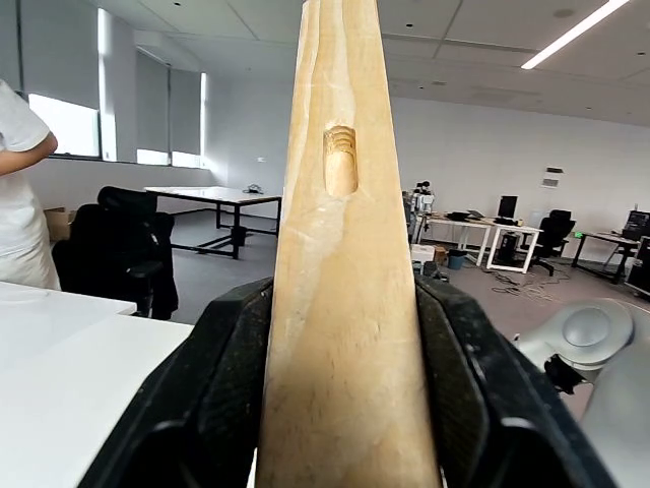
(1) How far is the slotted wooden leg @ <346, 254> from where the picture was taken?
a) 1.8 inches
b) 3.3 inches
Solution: b
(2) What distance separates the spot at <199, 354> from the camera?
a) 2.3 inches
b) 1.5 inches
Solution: a
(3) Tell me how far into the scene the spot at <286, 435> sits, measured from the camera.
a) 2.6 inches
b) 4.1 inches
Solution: a
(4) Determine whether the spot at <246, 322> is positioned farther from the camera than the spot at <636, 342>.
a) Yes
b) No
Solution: b
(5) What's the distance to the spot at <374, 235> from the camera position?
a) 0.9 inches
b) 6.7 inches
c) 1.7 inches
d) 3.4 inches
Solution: d
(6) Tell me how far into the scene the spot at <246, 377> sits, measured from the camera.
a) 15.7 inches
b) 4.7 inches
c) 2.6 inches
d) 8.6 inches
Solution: c
